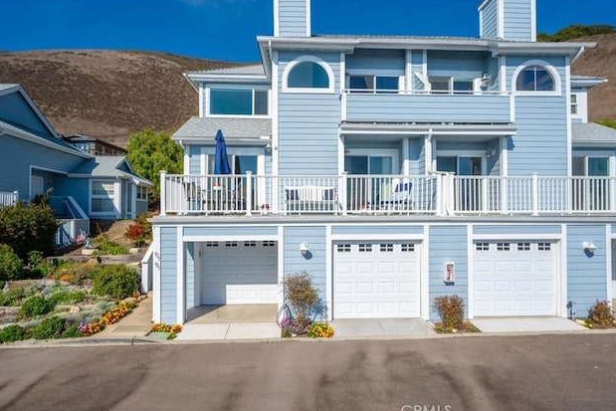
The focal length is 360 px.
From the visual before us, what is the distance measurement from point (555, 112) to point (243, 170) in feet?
34.8

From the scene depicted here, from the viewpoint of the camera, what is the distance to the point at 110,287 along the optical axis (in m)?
10.8

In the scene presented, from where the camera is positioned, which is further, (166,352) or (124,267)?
(124,267)

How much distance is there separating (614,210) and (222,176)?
10303 millimetres

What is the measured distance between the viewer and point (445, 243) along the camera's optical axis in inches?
358

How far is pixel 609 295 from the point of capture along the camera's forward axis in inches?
361

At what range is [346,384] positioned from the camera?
19.5 feet

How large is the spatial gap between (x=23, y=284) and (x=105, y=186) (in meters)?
9.39

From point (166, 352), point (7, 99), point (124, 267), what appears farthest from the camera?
point (7, 99)

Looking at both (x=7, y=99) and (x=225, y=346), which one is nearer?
(x=225, y=346)

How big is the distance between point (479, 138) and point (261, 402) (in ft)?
34.8

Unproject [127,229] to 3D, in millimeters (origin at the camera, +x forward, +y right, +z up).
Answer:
(17216, -8626, -1145)

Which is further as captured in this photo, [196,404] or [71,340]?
[71,340]

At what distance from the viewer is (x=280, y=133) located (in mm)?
11465

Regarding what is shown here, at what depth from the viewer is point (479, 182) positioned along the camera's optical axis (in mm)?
10378

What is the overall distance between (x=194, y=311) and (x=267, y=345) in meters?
3.17

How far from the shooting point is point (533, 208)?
30.7 ft

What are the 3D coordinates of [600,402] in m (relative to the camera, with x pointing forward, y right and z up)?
(5.37, 4.37, -2.95)

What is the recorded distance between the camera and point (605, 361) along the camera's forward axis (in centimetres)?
683

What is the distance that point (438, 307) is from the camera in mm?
8874

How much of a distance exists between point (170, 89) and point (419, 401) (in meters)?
80.2

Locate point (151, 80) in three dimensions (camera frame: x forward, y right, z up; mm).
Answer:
(76853, -33321, 26731)

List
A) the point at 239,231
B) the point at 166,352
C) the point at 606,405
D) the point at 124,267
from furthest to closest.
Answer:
the point at 124,267 → the point at 239,231 → the point at 166,352 → the point at 606,405
